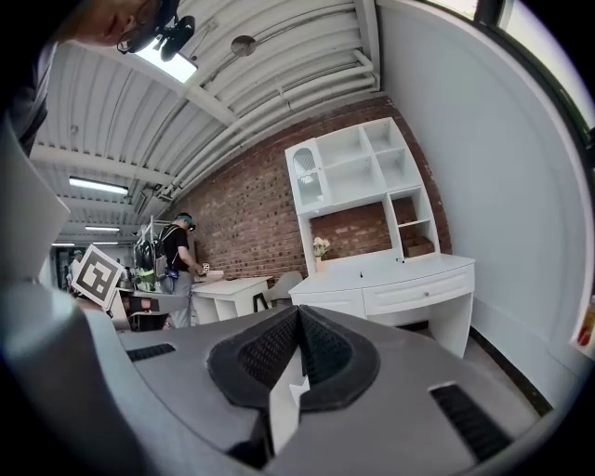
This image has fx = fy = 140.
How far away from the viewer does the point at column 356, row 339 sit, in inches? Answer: 2 inches
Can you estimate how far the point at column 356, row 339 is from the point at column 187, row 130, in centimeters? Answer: 277 centimeters
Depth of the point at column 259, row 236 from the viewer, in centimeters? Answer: 168 centimeters
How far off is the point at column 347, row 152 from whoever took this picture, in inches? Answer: 47 inches
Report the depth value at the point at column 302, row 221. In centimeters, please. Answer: 119 centimeters
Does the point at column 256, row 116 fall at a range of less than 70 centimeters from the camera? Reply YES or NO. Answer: NO
